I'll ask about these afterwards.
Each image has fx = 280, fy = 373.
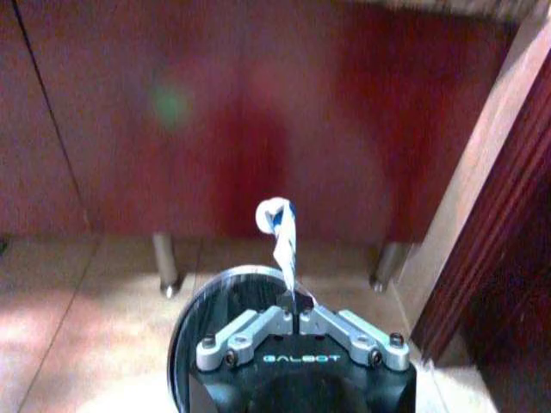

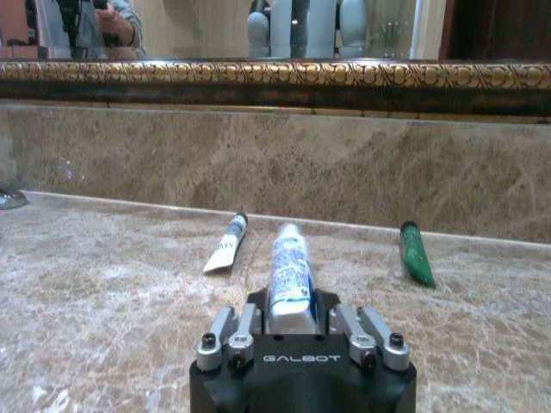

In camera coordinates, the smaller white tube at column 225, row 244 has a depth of 319 millimetres.
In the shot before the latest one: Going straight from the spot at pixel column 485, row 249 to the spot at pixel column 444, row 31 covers 297 millimetres.
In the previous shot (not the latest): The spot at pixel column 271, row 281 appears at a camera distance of 465 millimetres.
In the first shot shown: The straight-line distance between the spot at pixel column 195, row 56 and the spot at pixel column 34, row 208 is 411 millimetres.
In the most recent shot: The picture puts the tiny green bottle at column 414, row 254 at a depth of 308 millimetres.
